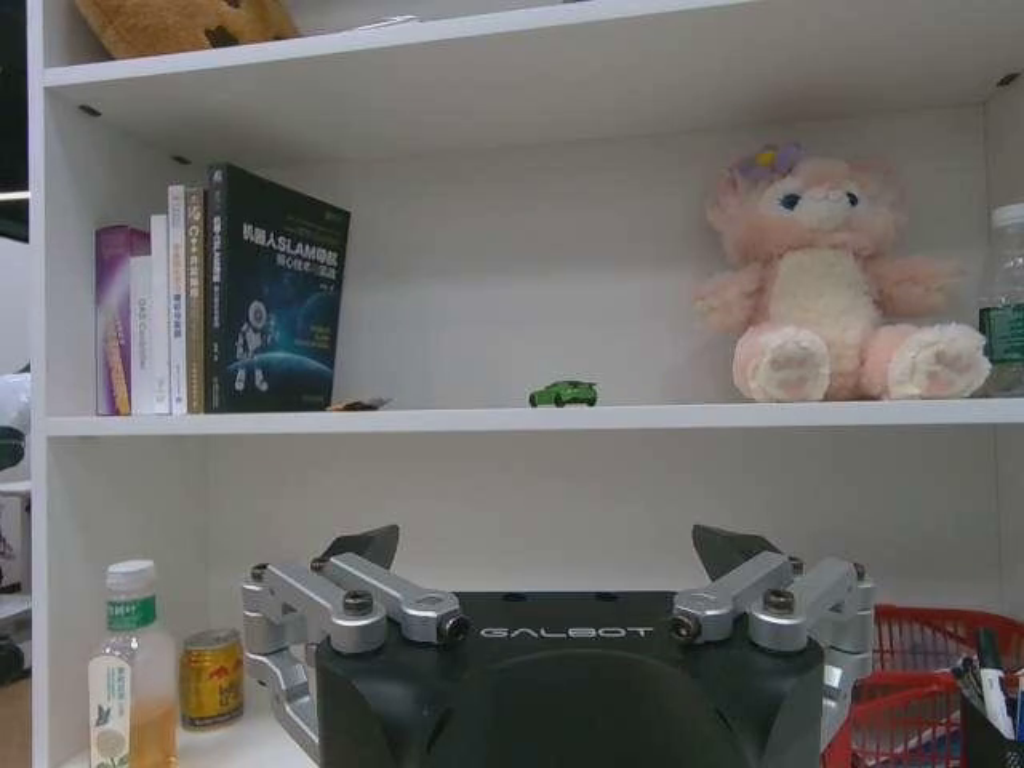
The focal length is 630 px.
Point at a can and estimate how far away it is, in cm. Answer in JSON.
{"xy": [212, 677], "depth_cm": 67.9}
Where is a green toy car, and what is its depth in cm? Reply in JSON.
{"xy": [562, 394], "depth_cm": 56.9}
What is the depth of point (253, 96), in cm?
64.0
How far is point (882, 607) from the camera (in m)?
0.692
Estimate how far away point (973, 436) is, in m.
0.687
